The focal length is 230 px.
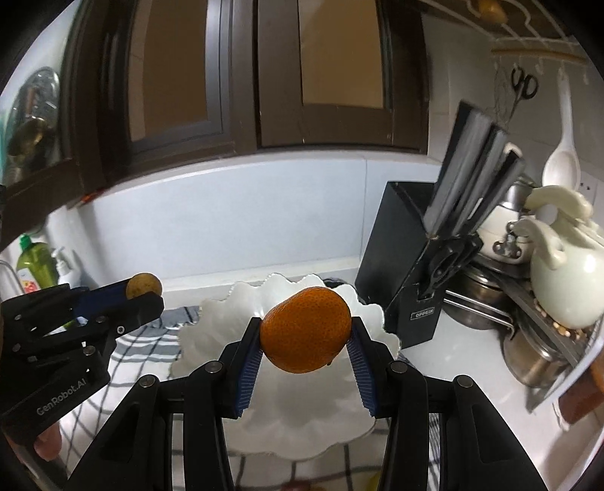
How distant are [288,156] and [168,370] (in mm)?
396

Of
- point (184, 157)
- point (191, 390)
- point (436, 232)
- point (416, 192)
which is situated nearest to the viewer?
point (191, 390)

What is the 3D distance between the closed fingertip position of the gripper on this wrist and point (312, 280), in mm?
246

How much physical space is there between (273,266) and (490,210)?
35.8cm

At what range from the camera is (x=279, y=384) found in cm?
27.7

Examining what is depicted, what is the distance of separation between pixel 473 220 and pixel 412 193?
82 millimetres

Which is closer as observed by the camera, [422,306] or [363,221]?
[422,306]

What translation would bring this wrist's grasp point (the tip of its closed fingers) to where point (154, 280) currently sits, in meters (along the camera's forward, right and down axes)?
(0.002, -0.102, -0.023)

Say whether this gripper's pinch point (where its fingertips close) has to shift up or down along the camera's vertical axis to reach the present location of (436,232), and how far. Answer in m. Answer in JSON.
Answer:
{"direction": "up", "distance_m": 0.065}

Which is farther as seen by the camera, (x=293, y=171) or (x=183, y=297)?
(x=183, y=297)

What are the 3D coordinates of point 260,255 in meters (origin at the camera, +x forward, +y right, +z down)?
(0.413, -0.082, -0.008)

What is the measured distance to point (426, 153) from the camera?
1.410 ft

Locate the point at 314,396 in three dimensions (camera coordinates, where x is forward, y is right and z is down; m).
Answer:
(0.260, 0.011, 0.174)

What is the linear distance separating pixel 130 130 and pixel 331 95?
1.466 feet

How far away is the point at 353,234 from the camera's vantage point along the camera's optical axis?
426mm

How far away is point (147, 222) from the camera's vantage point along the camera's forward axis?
0.33 meters

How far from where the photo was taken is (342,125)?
0.38m

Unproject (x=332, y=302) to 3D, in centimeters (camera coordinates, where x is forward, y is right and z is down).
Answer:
(10.1, 1.1, 1.9)

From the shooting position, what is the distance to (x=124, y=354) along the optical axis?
0.976 ft

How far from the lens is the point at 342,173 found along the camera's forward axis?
0.36 metres

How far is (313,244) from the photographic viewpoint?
42.2 centimetres

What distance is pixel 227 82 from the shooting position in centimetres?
35.2

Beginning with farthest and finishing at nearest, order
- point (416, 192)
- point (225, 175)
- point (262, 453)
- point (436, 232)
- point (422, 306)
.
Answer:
point (225, 175) → point (422, 306) → point (416, 192) → point (436, 232) → point (262, 453)

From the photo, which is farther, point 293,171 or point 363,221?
point 363,221

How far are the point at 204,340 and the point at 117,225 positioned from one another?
267 millimetres

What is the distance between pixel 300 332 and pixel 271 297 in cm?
28.5

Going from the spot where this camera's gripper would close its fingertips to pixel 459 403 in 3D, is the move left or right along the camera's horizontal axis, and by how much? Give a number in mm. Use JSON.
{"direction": "right", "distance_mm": 48}
